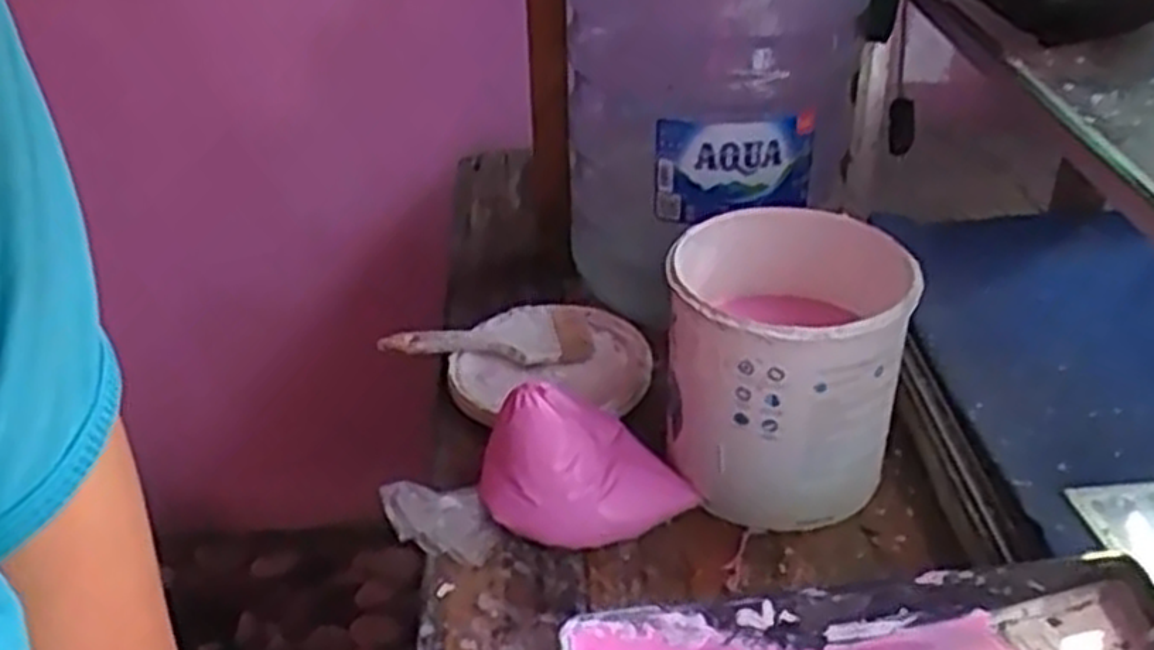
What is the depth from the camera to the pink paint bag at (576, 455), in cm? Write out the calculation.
Edges: (501, 408), (699, 505)
Actual span parallel to the image plane ≈ 16.8 cm
Span in the image = √((699 - 501)² + (505 - 408)²) = 220 px
Focal length ≈ 1050 px
Distance from the camera = focal length × actual span / span in the image = 1050 × 16.8 / 220 = 80.2 cm
